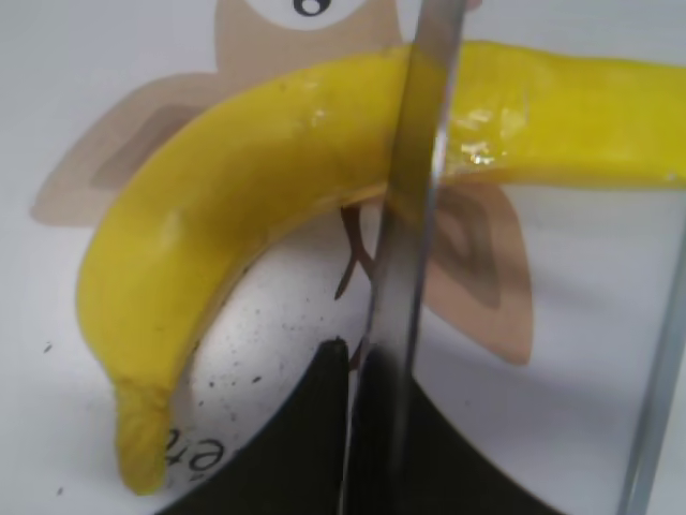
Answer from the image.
distance from camera to the point at (x=273, y=466)?
71 mm
distance from camera to the point at (x=592, y=131)?
114 mm
distance from camera to the point at (x=114, y=29)?
131 mm
distance from camera to the point at (x=504, y=27)?
146 mm
